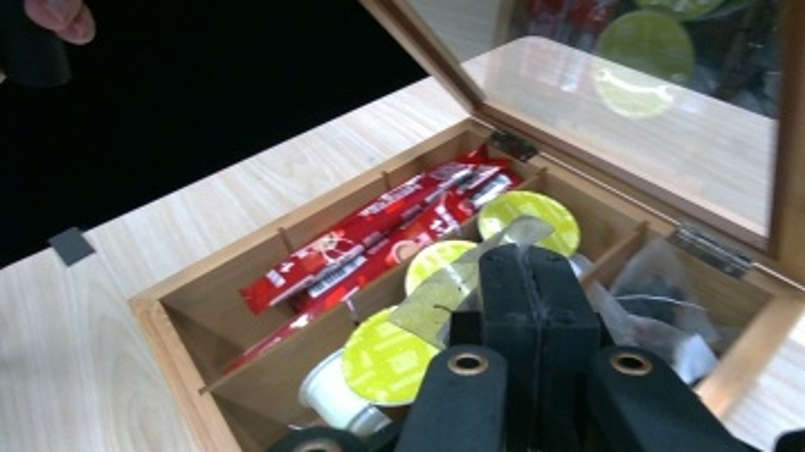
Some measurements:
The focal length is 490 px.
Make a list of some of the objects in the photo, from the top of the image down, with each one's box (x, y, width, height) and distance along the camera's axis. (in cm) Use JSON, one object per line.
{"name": "red stick packet", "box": [241, 146, 260, 169], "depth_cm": 25.8}
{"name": "black square piece", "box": [47, 227, 47, 38], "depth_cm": 38.6}

